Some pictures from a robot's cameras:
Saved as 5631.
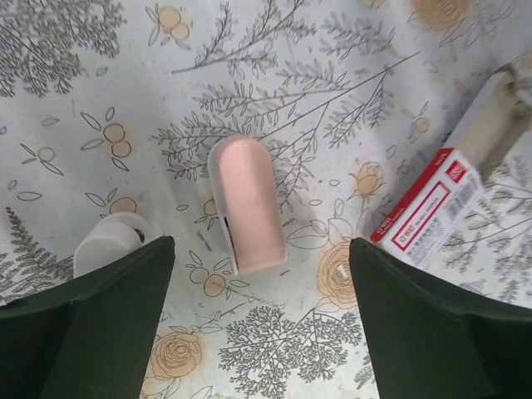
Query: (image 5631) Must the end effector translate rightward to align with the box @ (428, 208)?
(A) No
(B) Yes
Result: B
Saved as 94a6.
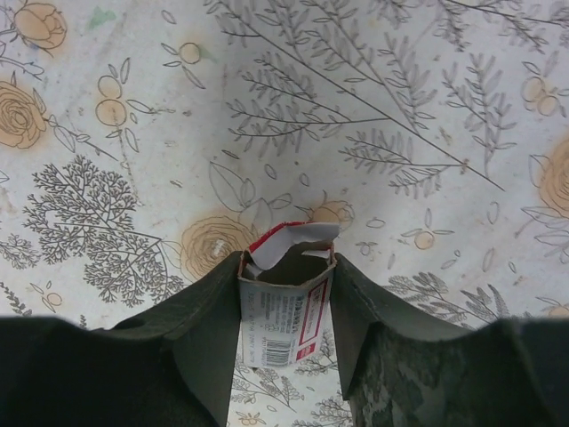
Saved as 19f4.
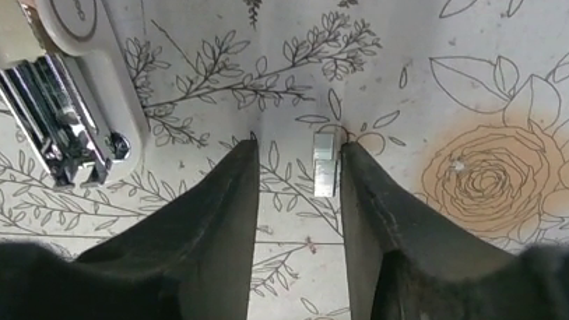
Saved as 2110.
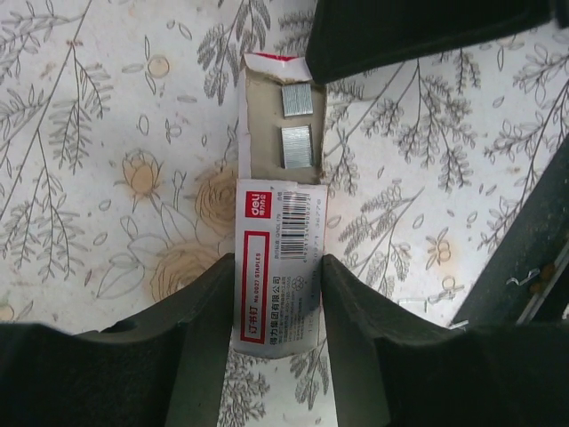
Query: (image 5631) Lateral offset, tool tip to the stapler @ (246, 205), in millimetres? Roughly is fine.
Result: Left: 5 millimetres.
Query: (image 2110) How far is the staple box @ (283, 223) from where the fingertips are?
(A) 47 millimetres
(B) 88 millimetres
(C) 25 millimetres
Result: C
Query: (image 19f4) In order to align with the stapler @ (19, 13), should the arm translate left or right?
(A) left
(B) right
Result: A
